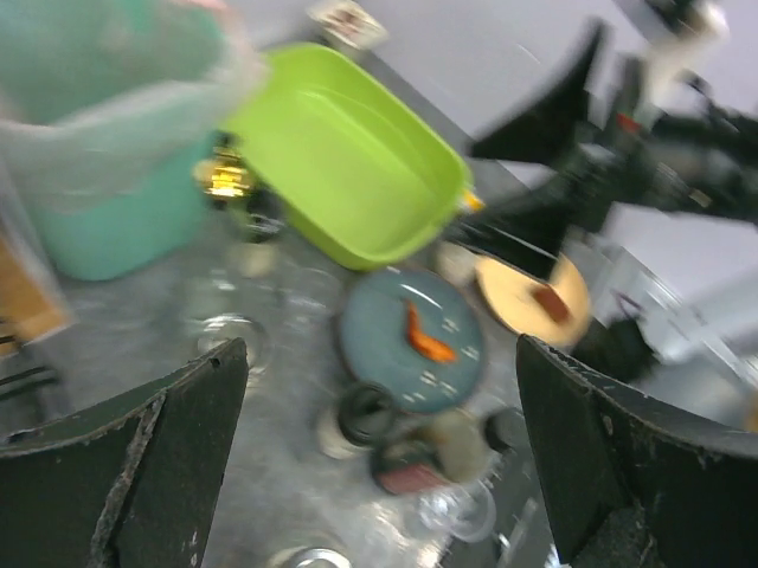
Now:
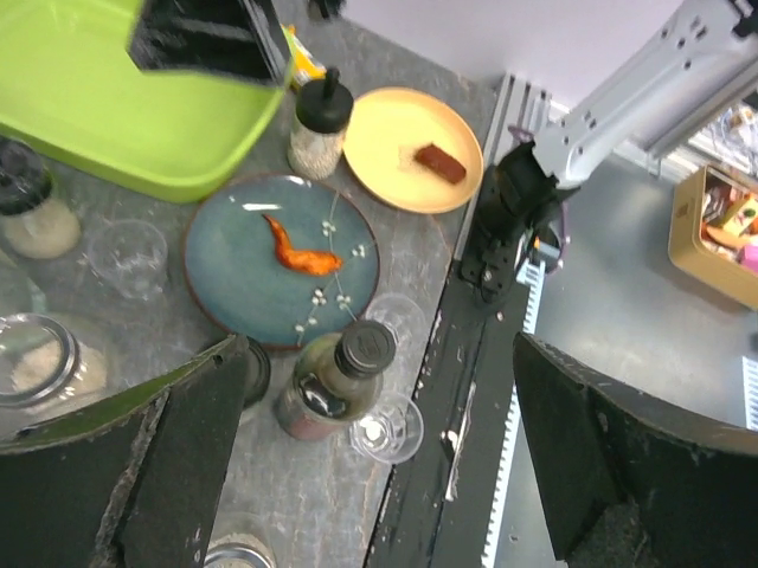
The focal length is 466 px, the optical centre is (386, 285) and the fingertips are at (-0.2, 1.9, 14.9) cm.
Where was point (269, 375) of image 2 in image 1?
[389, 429]
